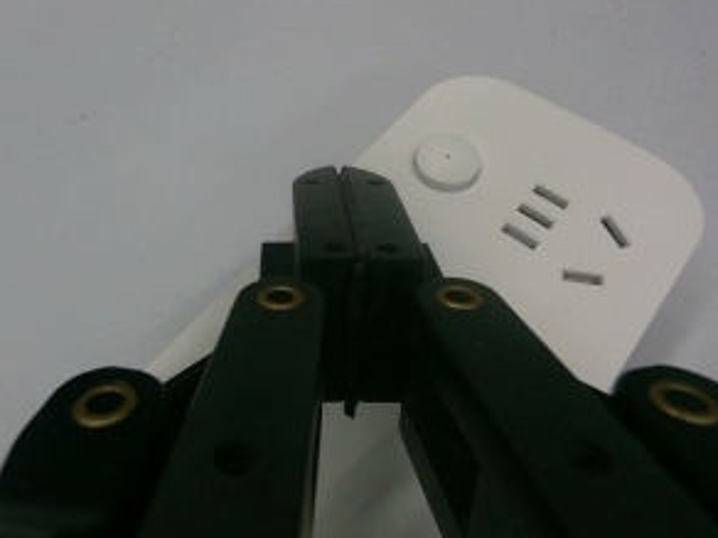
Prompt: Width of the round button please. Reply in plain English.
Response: I'd put it at 15 mm.

